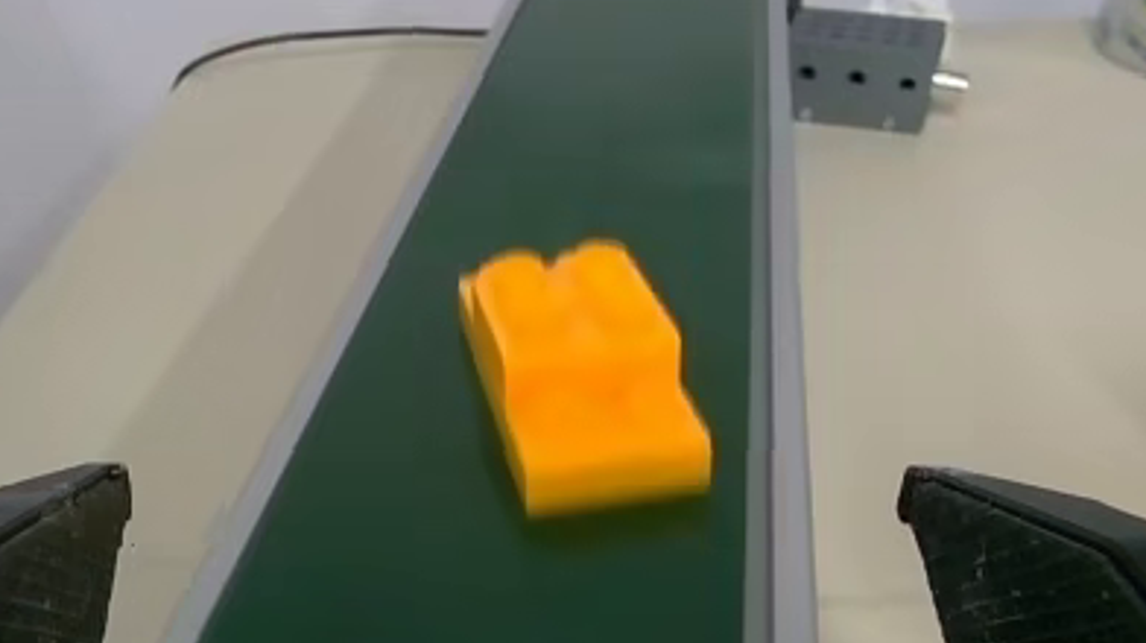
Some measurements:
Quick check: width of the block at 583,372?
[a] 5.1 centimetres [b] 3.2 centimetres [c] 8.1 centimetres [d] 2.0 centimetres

[b] 3.2 centimetres

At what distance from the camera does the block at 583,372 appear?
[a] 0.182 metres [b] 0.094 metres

[a] 0.182 metres

